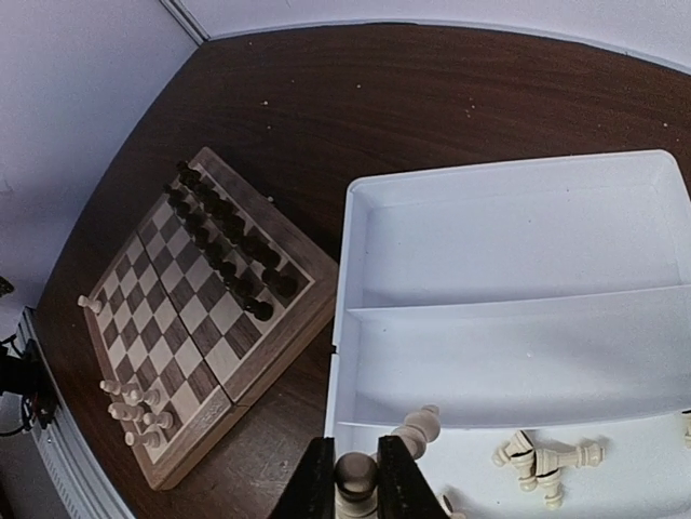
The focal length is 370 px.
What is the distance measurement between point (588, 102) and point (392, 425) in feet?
1.120

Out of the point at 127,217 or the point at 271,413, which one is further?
the point at 127,217

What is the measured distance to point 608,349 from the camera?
20.6cm

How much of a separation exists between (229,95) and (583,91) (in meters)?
0.483

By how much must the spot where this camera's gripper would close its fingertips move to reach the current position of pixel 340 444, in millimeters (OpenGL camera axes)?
(-9, -74, -137)

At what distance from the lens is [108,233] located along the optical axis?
50.2cm

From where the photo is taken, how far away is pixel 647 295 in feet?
0.645

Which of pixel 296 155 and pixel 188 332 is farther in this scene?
pixel 296 155

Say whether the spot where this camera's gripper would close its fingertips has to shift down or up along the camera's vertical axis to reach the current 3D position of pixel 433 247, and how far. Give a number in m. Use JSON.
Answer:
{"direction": "up", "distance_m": 0.062}

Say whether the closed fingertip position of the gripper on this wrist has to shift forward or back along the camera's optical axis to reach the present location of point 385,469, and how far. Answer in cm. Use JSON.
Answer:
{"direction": "back", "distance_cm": 1.9}

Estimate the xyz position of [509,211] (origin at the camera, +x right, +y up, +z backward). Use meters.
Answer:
(0.127, 0.036, -0.274)

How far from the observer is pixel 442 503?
0.652 feet

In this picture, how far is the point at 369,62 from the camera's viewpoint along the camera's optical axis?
0.417m

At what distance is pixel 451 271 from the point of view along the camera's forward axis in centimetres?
27.4

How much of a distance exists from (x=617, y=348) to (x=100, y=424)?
547mm

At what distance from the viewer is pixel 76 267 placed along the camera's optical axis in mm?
516

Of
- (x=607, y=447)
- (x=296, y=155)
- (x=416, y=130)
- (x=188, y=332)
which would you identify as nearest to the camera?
(x=607, y=447)

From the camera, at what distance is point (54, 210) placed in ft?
1.848

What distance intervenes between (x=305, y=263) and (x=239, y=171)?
18.9 centimetres

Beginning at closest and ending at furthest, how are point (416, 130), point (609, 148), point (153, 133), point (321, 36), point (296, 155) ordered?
point (609, 148) < point (416, 130) < point (296, 155) < point (321, 36) < point (153, 133)

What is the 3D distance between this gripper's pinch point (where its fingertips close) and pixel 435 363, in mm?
172

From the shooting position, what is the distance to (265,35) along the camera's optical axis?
0.565m

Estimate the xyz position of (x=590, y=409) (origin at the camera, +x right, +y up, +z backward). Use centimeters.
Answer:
(16.1, -10.3, -19.6)

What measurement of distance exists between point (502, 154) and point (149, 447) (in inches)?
16.82

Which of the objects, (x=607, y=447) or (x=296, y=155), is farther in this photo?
(x=296, y=155)

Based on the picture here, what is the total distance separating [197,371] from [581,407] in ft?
1.019

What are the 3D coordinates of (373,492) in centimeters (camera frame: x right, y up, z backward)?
(0.6, -6.2, -8.3)
